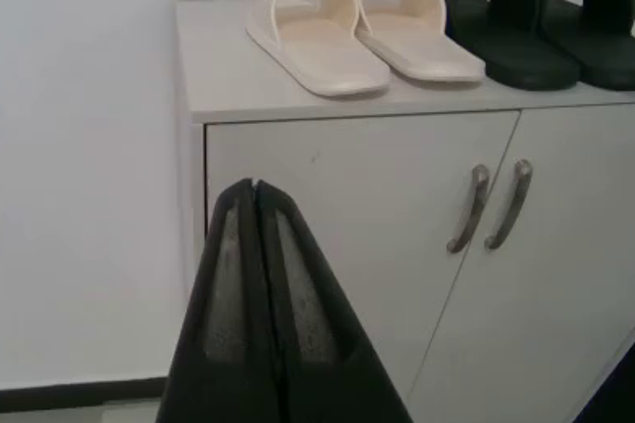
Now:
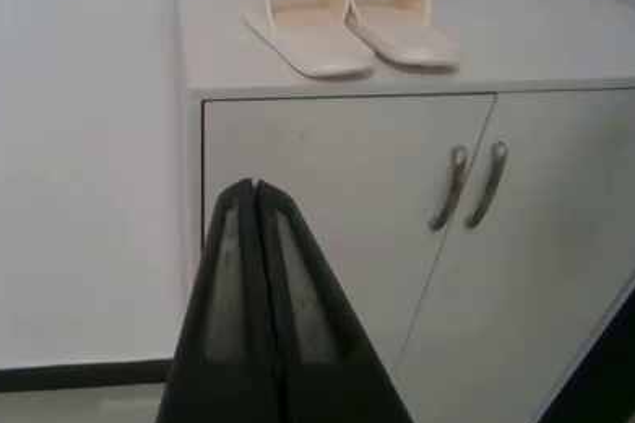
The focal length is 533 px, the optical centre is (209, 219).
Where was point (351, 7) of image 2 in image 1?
[361, 18]
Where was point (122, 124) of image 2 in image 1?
[120, 139]
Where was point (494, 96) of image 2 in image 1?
[518, 113]
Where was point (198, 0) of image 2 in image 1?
[198, 10]
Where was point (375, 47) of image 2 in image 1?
[390, 62]
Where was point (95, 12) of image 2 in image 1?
[89, 23]
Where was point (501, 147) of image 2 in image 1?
[524, 166]
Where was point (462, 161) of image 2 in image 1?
[483, 182]
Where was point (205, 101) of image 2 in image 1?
[208, 124]
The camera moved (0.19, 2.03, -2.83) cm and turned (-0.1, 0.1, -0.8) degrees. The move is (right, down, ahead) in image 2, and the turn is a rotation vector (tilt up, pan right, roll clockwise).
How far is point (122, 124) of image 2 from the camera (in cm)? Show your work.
Match in image 1: (120, 139)
Lens distortion: small
Corrected for the turn = (120, 139) rotated by (0.1, -0.1, 0.8) degrees = (120, 137)
Shift in y = 137 - 124 = 13 px
Pixels from centre = 137 - 219 = -82 px
Depth = (focal length * move down - pixels from centre * move ahead) / shift = (533 * 2.03 - (-82) * (-2.83)) / 13 = (1081.99 - 232.06) / 13 = 849.93 / 13 = 65.4 cm
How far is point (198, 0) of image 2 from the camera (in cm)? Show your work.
Match in image 1: (198, 10)
Lens distortion: small
Corrected for the turn = (198, 10) rotated by (0.1, -0.1, 0.8) degrees = (200, 9)
Shift in y = 9 - 0 = 9 px, too small to triangulate
Estimated depth: about 52.8 cm
